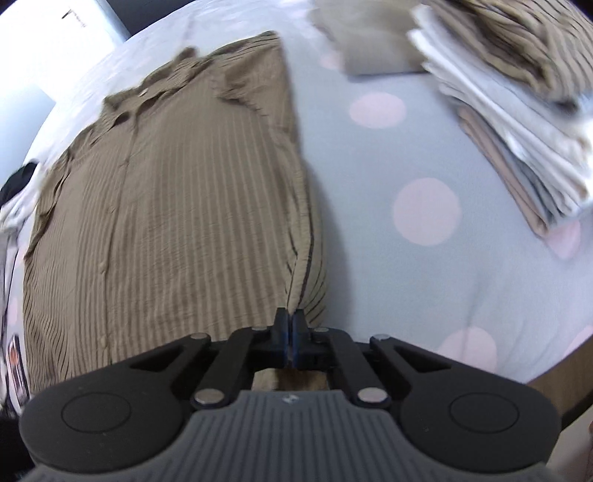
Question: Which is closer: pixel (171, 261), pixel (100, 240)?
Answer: pixel (171, 261)

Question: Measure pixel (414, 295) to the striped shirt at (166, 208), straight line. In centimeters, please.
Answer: 30.4

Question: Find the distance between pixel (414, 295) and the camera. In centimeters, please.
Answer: 22.1

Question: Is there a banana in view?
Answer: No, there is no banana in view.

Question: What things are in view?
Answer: Striped shirt, folded clothes, spotted sheet, black gripper

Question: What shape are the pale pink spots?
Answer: Round

